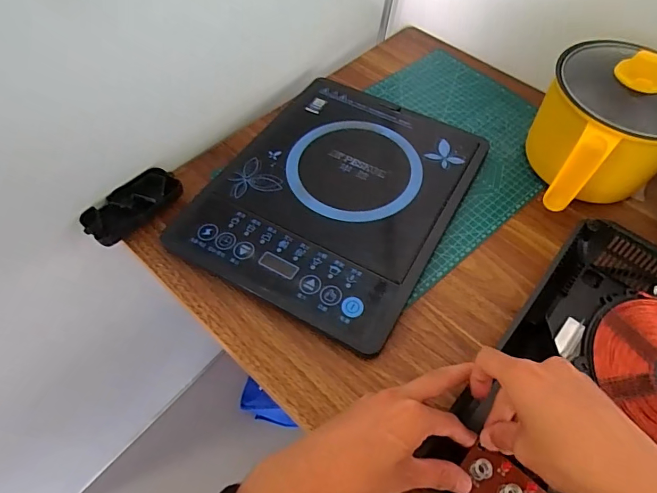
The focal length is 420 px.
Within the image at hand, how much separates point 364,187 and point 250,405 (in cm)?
73.4

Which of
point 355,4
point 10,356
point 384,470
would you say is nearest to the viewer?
point 384,470

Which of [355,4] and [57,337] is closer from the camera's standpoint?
[57,337]

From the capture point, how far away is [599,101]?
500mm

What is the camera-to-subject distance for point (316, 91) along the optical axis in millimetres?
618

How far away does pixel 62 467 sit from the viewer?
35.44 inches

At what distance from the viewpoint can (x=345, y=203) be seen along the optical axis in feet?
1.651

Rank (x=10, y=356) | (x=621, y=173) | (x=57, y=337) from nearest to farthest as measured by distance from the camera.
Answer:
(x=621, y=173) → (x=10, y=356) → (x=57, y=337)

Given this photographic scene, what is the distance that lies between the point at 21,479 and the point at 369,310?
2.611 ft

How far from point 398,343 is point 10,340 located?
491 millimetres

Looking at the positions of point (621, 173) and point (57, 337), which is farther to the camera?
point (57, 337)

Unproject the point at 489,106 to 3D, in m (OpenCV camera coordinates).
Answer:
(0.245, -0.213, 0.627)

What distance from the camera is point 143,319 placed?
868 mm

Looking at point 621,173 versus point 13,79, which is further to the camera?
point 621,173

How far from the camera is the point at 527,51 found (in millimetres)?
674

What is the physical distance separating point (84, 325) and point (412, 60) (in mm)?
683

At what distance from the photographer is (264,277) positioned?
44.7cm

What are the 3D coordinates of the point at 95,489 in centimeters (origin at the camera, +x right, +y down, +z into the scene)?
(-55.5, 58.2, 105.7)

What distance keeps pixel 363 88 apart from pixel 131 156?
0.348 metres

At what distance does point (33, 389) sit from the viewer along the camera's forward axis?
69.5 centimetres

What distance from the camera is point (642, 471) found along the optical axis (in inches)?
8.05

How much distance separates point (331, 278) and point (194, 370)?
80.7 centimetres

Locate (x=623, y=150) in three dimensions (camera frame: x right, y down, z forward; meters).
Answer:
(0.325, -0.105, 0.445)
